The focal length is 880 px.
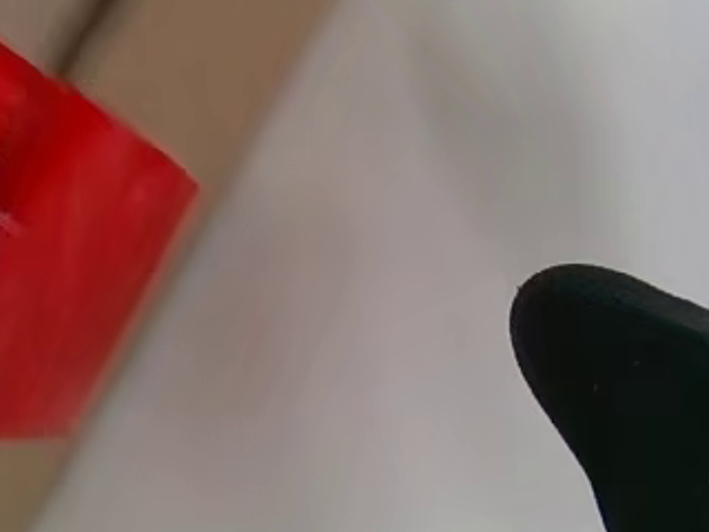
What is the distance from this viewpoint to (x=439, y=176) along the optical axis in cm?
15.0

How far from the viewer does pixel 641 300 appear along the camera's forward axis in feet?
0.292

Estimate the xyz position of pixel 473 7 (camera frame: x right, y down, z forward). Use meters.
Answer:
(0.020, -0.044, 0.151)

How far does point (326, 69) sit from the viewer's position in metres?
0.156

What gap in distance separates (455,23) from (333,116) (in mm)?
26

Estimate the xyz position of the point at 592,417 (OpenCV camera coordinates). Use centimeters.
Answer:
(2.4, 1.5, 9.3)

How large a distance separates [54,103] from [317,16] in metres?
0.069

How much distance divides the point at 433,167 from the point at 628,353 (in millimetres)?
70

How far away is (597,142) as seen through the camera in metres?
0.146

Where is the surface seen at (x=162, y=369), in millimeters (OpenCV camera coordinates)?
(-36, 19, 161)

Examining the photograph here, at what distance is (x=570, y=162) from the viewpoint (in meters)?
0.146

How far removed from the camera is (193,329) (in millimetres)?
159

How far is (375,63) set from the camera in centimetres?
15.5

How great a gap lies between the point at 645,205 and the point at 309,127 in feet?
0.185

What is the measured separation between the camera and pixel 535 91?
14.8 cm

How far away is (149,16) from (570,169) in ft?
0.241

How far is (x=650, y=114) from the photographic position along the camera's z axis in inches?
5.69
